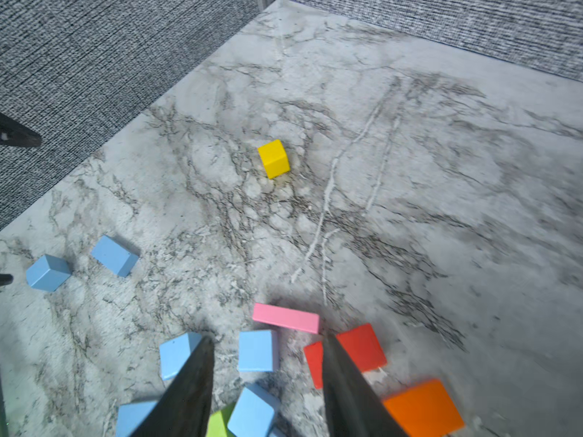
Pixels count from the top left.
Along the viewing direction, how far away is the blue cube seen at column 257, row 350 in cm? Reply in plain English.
21.6 cm, roughly.
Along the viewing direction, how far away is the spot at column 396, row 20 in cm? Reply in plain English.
41.8 cm, roughly.
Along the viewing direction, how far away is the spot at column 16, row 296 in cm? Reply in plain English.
31.0 cm, roughly.
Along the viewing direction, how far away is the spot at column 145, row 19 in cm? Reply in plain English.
43.1 cm, roughly.
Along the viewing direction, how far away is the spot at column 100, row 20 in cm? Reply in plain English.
38.1 cm, roughly.
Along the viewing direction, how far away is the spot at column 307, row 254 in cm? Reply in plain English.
27.9 cm, roughly.
